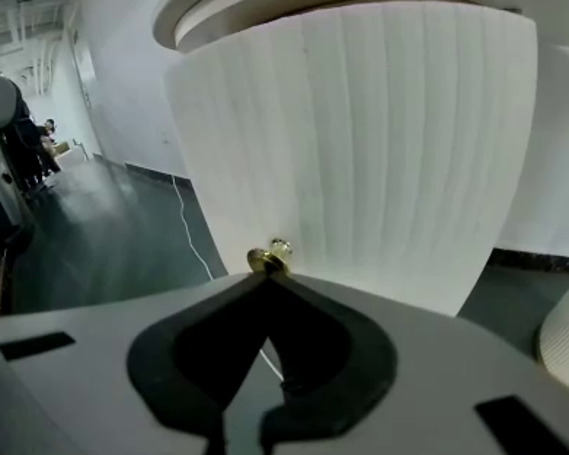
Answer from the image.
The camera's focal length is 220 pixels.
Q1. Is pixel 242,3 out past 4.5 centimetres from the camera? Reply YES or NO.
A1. YES

